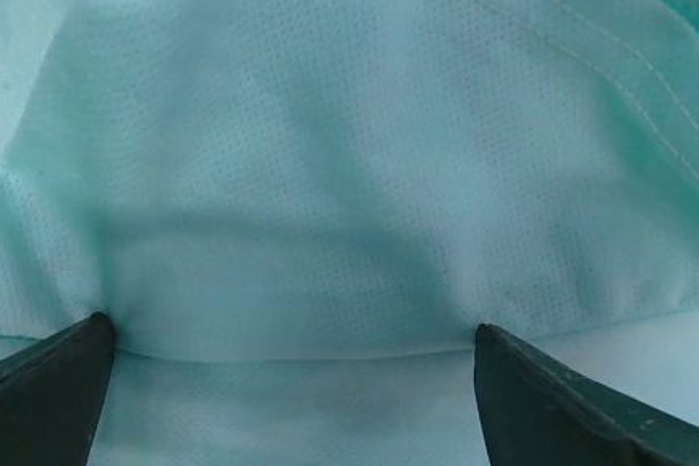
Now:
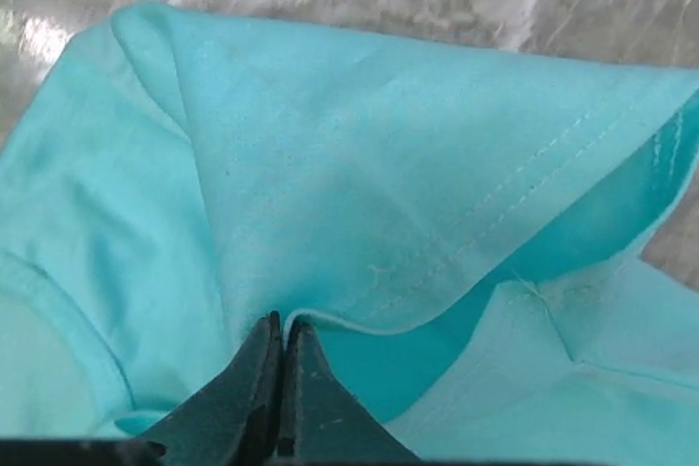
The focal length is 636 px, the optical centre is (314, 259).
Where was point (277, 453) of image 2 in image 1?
on the gripper
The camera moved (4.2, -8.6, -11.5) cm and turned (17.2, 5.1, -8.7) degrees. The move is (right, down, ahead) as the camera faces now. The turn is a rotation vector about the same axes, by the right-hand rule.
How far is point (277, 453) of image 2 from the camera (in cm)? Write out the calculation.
Match in image 1: it moves with the camera, so can't triangulate
Depth by eye ≈ 8.1 cm
